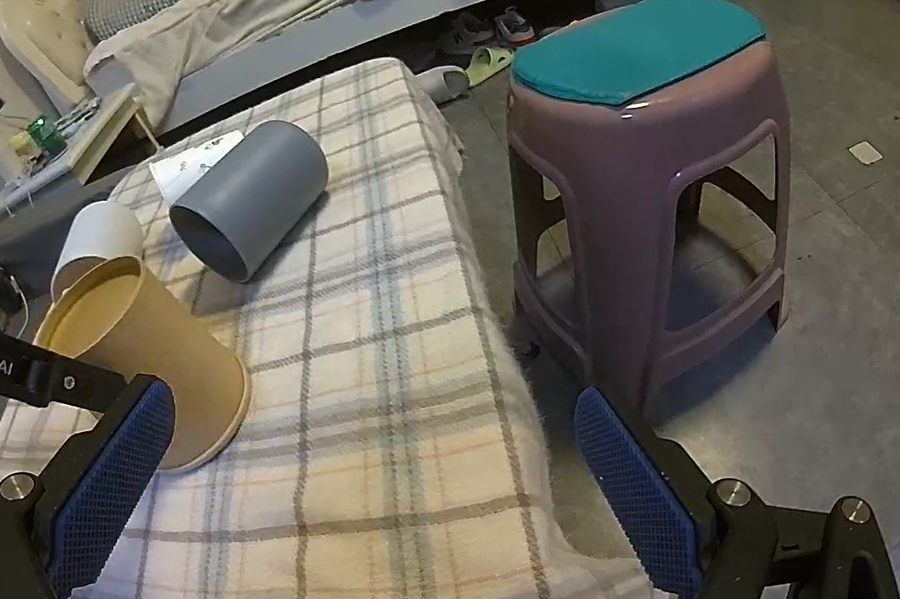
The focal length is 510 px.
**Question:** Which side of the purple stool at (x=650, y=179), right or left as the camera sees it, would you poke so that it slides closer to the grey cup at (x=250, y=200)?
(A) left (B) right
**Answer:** B

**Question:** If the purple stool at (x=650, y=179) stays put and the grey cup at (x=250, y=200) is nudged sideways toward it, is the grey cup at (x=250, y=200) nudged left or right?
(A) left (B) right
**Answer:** B

